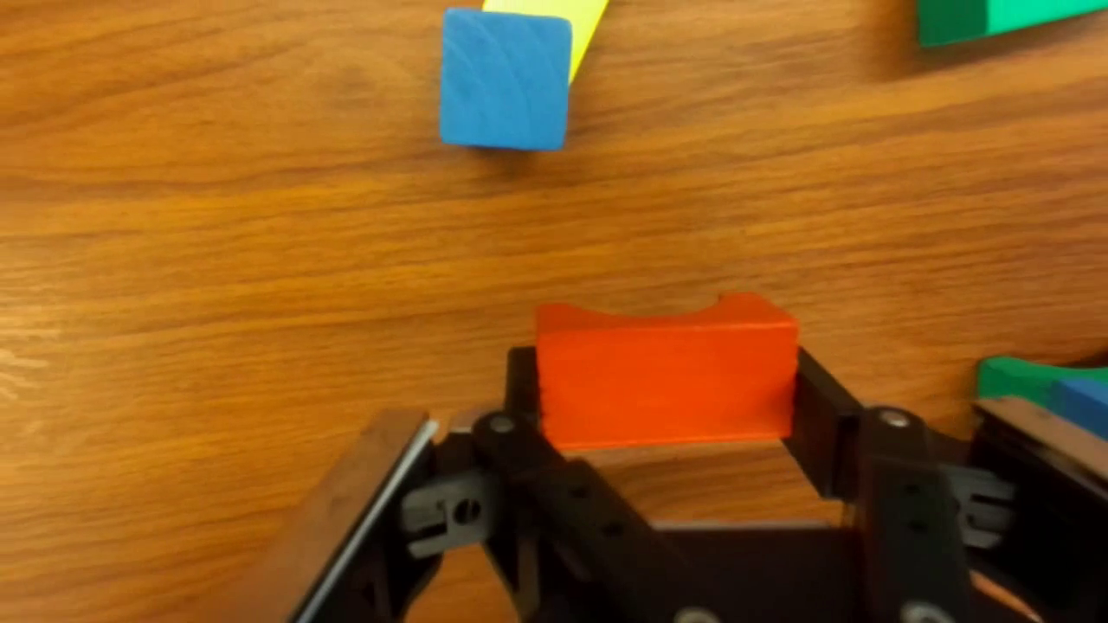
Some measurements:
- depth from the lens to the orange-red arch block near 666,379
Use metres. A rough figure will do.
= 0.14
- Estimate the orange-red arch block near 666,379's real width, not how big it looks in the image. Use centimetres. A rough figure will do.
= 3
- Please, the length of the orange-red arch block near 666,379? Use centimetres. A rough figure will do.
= 6
